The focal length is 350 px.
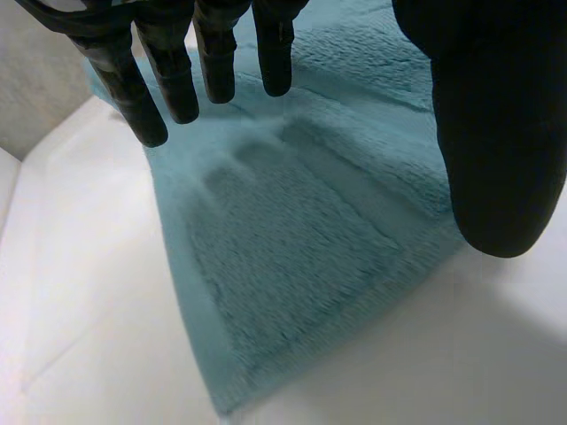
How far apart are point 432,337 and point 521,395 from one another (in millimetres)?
24

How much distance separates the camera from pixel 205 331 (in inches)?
5.86

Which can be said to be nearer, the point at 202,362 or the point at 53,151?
the point at 202,362

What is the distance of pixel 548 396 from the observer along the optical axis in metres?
0.085

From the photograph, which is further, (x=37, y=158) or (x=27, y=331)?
(x=37, y=158)

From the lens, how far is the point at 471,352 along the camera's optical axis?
3.81 inches

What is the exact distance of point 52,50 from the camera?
0.550 metres

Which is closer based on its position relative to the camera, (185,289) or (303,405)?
(303,405)

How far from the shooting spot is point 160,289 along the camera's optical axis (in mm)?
181

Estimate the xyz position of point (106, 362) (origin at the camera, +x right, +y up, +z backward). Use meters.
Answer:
(-0.087, -0.072, -0.169)

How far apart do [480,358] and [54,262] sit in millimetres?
294

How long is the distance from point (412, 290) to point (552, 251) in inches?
1.65

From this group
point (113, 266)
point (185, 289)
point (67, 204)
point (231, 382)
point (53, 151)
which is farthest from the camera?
point (53, 151)

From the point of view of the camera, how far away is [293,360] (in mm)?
121

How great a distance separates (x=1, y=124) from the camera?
564 millimetres

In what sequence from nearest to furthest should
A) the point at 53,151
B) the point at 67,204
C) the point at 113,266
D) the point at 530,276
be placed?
1. the point at 530,276
2. the point at 113,266
3. the point at 67,204
4. the point at 53,151

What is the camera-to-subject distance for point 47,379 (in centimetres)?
18.5

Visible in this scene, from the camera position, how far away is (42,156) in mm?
522

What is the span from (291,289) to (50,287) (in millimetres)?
207

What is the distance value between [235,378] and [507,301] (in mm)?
95

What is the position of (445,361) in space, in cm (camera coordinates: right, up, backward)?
(4.6, -4.2, -9.9)

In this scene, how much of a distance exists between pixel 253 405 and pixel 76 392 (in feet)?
0.339

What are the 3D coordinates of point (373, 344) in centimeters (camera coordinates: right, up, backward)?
(2.9, -4.2, -11.2)
